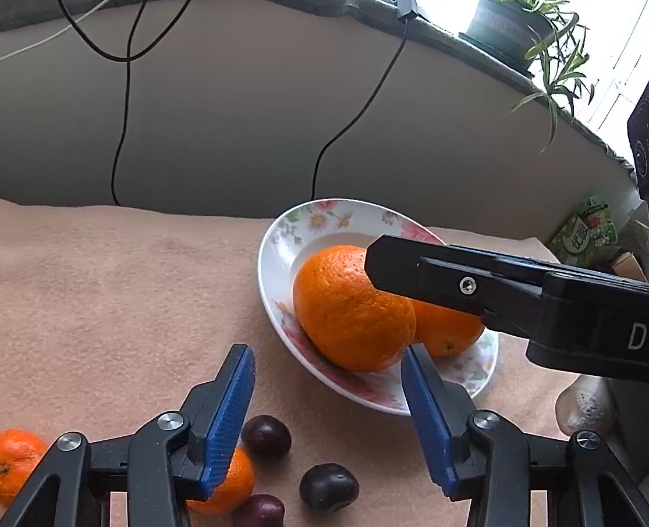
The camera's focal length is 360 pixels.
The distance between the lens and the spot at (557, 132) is 510 millimetres.
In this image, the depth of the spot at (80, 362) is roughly 154 millimetres.
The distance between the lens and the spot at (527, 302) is 70 millimetres.
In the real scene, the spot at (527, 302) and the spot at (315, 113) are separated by 360 millimetres, point to point.
